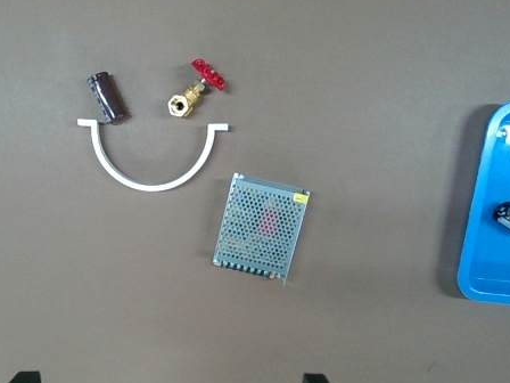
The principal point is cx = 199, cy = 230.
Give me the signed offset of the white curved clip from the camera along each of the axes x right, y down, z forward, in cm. (2.0, -13.3, 57.6)
